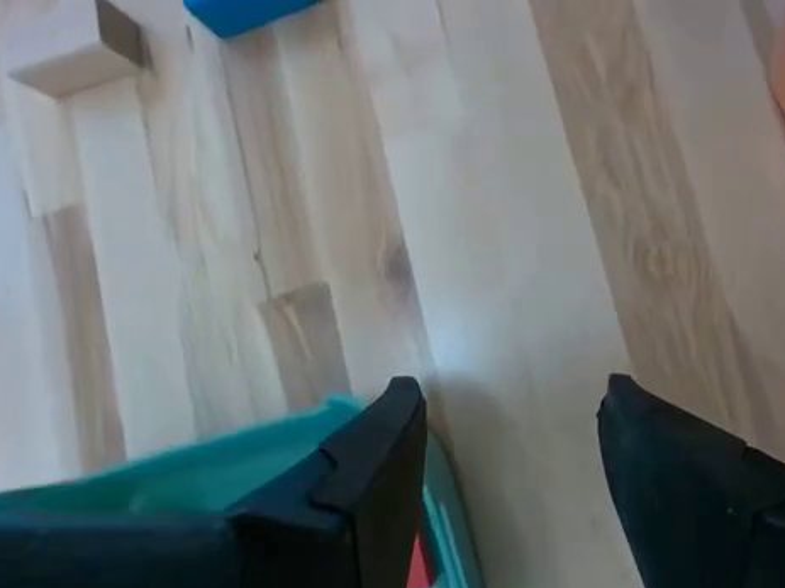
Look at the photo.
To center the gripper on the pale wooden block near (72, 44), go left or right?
Left.
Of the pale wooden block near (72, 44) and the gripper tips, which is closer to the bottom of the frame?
The gripper tips are nearer the bottom of the frame than the pale wooden block near (72, 44).
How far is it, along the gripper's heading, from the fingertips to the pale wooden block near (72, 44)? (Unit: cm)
Looks like 21.3cm.
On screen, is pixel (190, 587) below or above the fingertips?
In the image, pixel (190, 587) is below the fingertips.
